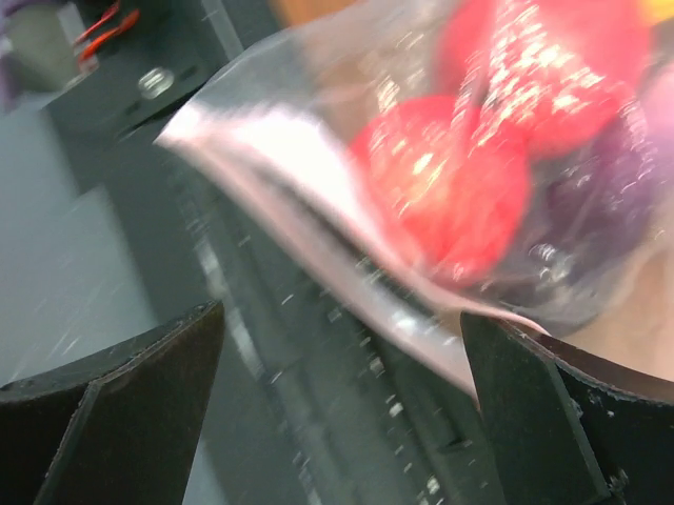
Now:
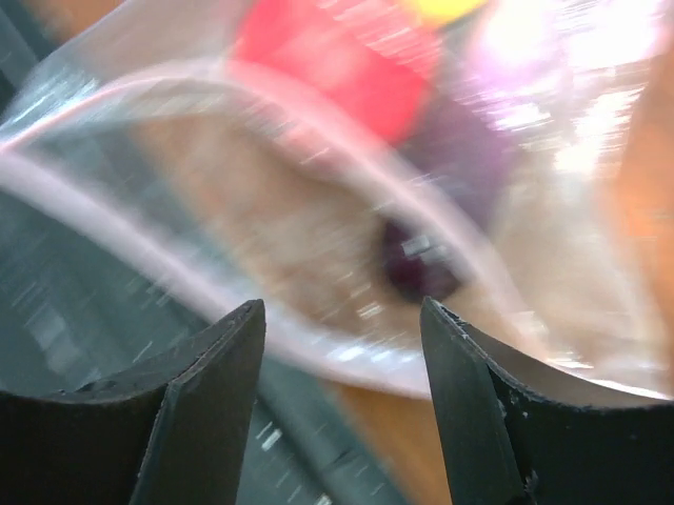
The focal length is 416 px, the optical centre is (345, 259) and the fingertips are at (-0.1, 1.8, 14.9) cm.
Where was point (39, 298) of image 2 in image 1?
[201, 232]
